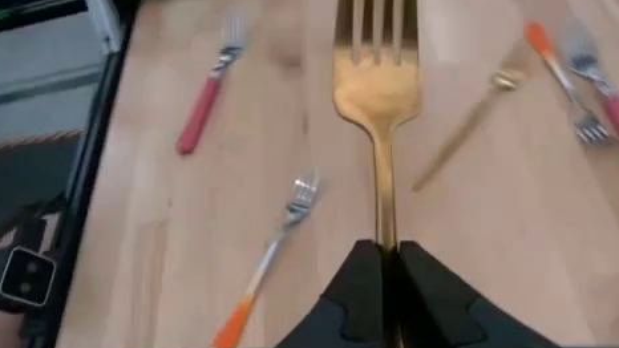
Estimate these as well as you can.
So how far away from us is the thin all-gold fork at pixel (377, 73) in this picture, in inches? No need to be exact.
about 4 inches

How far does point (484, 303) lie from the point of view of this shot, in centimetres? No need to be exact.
about 7 centimetres

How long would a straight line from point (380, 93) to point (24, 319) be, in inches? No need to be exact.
about 17 inches

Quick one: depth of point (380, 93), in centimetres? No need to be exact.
about 11 centimetres

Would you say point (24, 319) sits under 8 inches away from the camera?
no

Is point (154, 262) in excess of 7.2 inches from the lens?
yes

